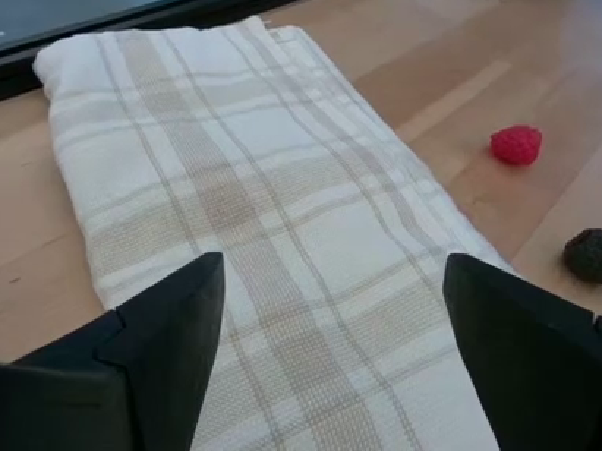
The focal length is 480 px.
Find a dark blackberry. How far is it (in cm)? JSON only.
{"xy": [596, 256], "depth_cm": 22.9}
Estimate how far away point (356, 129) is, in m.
0.25
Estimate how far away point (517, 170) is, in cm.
28.5
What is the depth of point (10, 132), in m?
0.25
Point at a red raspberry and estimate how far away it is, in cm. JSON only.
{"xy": [517, 144], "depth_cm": 27.9}
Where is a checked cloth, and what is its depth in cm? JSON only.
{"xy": [235, 202], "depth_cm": 22.5}
